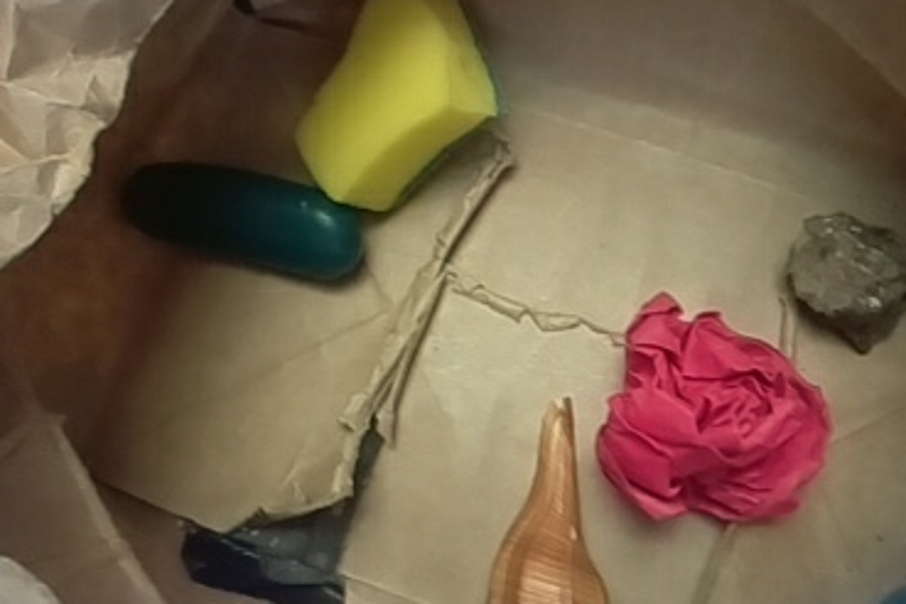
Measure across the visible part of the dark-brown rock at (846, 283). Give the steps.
Physical size ~ 3.1 cm
Opposite edges: (820, 322), (884, 229)
Size in pixels = sqrt((884 - 820)**2 + (322 - 229)**2) = 113 px
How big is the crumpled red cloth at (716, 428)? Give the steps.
Physical size ~ 4.8 cm
Opposite edges: (693, 511), (742, 336)
Size in pixels = sqrt((742 - 693)**2 + (511 - 336)**2) = 182 px
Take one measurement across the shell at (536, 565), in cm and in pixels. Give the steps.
Physical size ~ 2.6 cm
Opposite edges: (491, 574), (587, 555)
Size in pixels = sqrt((587 - 491)**2 + (574 - 555)**2) = 98 px
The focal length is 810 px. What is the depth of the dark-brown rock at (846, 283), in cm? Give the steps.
Depth = focal length * physical size / size in pixels = 810 * 3.1 / 113 = 22.2 cm
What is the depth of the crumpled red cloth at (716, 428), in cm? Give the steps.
Depth = focal length * physical size / size in pixels = 810 * 4.8 / 182 = 21.4 cm
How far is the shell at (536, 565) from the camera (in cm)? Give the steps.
Depth = focal length * physical size / size in pixels = 810 * 2.6 / 98 = 21.5 cm
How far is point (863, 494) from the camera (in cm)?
23.3
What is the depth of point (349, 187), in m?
0.218
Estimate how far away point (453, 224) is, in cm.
23.7
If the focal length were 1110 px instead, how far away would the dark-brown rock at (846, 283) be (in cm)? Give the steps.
Depth = focal length * physical size / size in pixels = 1110 * 3.1 / 113 = 30.5 cm
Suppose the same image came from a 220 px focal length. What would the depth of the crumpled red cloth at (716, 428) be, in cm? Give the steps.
Depth = focal length * physical size / size in pixels = 220 * 4.8 / 182 = 5.8 cm
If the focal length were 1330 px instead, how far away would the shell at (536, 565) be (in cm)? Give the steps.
Depth = focal length * physical size / size in pixels = 1330 * 2.6 / 98 = 35.3 cm
